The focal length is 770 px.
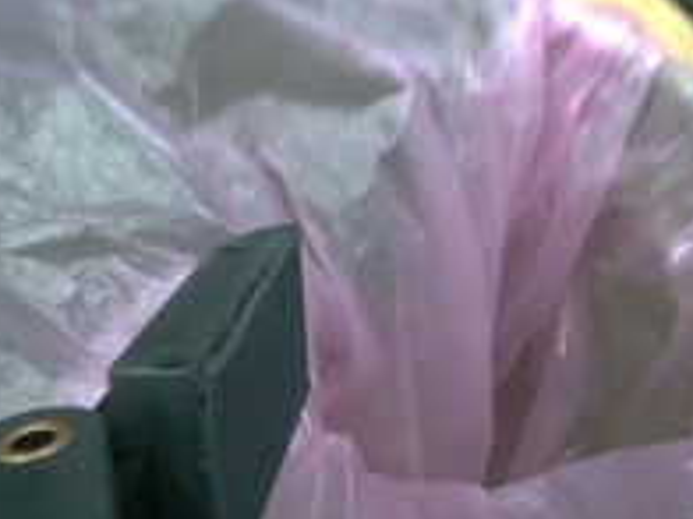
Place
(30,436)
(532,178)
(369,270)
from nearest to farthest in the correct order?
(30,436) < (369,270) < (532,178)

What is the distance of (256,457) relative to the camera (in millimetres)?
80

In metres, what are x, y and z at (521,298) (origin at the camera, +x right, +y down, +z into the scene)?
(0.045, 0.010, 0.192)

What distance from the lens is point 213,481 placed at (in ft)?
0.229

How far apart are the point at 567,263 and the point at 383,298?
61 millimetres

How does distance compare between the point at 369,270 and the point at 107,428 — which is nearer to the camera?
the point at 107,428

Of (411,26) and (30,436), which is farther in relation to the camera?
(411,26)

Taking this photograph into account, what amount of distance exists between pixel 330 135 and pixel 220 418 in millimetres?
86

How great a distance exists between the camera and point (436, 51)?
15.3 cm

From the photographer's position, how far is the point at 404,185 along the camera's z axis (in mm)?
147

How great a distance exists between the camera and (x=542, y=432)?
0.207 meters

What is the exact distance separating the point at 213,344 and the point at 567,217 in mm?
126

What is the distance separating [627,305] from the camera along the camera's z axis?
0.186 metres

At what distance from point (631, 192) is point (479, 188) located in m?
0.039

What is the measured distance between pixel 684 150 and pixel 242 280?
113 millimetres

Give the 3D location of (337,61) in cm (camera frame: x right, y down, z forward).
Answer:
(-0.1, -3.8, 14.8)

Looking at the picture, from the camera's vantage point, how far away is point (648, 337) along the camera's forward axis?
0.182 m

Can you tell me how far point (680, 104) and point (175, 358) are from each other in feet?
0.427

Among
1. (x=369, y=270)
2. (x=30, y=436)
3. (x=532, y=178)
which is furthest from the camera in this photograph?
(x=532, y=178)

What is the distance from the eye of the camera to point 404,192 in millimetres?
148

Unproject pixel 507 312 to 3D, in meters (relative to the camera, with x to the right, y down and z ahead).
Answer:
(0.042, 0.014, 0.194)

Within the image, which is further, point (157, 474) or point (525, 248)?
point (525, 248)

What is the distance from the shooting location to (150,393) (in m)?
0.068
